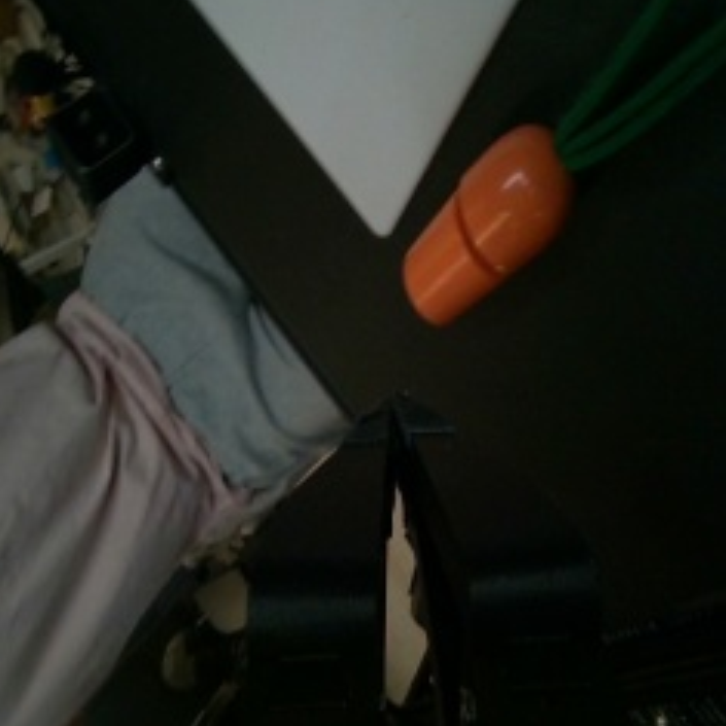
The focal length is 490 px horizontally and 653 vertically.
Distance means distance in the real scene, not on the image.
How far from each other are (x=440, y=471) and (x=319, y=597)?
0.04 meters

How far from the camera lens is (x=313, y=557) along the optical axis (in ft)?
0.24

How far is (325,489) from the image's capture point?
0.09 metres

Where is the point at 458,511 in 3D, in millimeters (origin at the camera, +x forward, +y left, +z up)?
(84, -17, -19)

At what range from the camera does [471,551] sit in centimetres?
7.4

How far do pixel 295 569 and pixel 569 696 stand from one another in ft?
0.14

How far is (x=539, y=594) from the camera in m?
0.07

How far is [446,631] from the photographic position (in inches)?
4.13

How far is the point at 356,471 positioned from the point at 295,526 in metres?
0.02

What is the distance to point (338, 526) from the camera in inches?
3.19

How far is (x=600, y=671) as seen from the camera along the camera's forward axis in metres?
0.07

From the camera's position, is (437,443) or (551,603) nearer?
(551,603)

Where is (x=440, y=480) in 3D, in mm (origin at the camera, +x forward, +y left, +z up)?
(94, -15, -17)

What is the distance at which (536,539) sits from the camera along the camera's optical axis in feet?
0.24

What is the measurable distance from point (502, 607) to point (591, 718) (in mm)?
15
